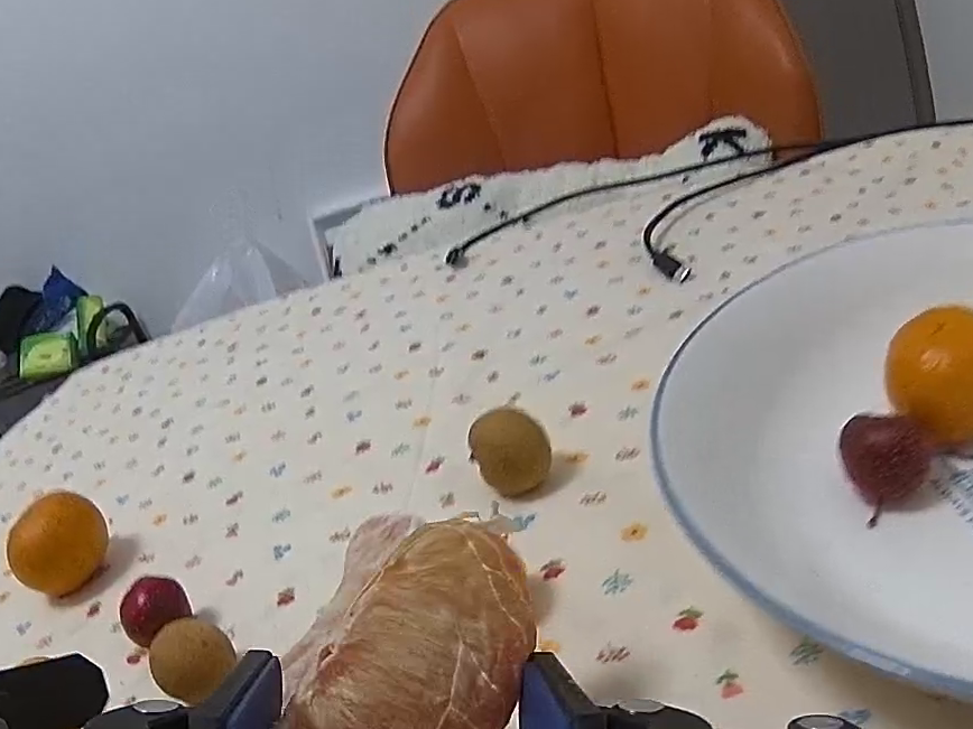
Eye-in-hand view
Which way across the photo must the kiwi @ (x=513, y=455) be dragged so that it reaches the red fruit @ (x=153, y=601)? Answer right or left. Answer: left
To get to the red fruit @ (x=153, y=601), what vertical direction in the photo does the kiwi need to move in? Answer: down
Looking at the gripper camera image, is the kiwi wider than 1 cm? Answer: yes
